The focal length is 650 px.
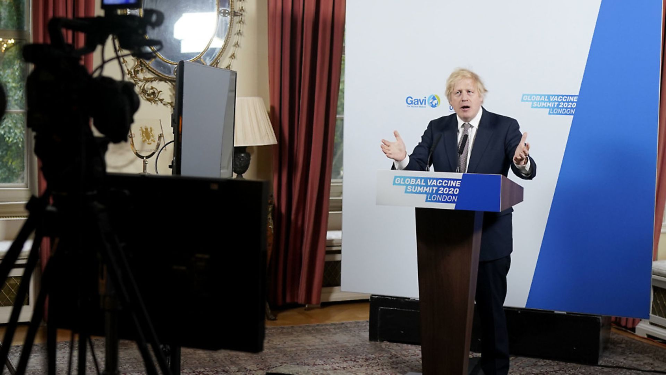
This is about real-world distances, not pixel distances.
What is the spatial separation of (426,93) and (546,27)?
2.17 ft

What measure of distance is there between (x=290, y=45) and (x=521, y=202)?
1933 millimetres

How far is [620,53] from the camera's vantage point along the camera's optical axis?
310cm

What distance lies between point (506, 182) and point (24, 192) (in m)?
3.13

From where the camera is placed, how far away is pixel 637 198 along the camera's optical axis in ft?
10.2

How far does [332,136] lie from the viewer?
4422 millimetres

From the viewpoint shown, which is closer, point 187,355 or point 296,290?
point 187,355

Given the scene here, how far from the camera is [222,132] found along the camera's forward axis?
6.82 ft

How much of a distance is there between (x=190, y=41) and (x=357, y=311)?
213 cm

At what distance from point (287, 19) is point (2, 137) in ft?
6.46

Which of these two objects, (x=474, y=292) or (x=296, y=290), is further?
(x=296, y=290)

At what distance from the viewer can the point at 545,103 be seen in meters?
3.20

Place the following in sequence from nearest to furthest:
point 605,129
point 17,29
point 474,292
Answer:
point 474,292 < point 605,129 < point 17,29

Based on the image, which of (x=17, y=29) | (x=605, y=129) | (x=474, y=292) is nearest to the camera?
(x=474, y=292)

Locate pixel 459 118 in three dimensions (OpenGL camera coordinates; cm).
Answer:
(63, 35, -322)

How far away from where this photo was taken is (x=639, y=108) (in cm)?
307

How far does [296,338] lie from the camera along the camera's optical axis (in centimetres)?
374

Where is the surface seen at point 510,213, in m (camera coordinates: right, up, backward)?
(0.79, -0.11, -2.89)

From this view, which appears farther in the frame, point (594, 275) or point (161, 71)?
point (161, 71)

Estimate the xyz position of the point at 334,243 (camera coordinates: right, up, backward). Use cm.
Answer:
(1, -39, -454)

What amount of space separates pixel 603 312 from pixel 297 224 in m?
2.06

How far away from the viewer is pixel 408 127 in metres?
3.38

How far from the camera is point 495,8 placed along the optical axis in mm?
3252
